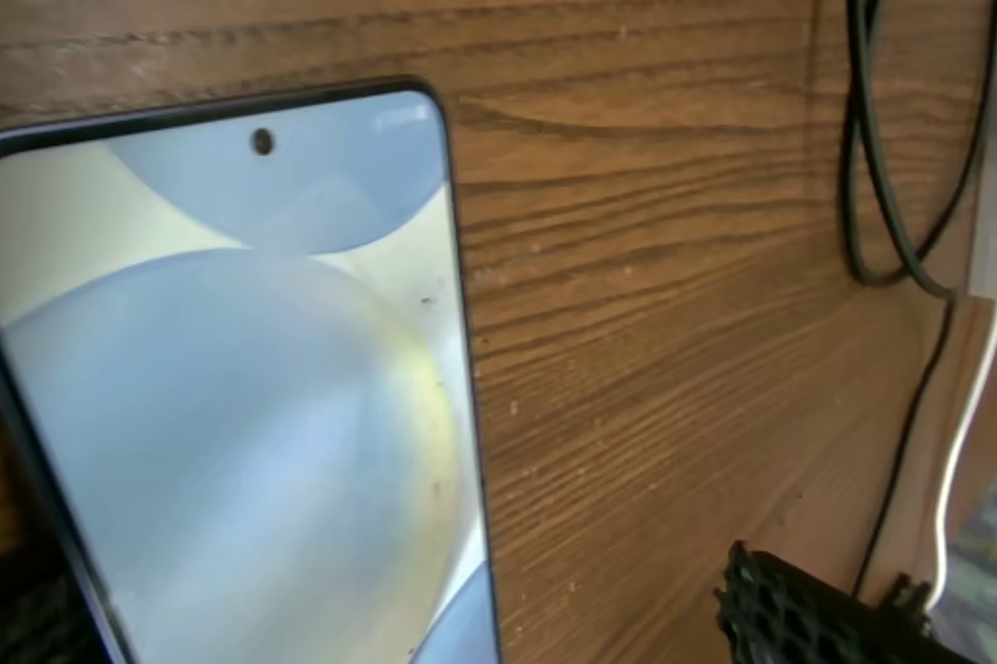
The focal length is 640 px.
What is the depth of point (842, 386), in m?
0.294
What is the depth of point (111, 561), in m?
0.086
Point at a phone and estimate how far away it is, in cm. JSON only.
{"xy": [197, 254], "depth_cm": 8.6}
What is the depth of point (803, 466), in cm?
28.6
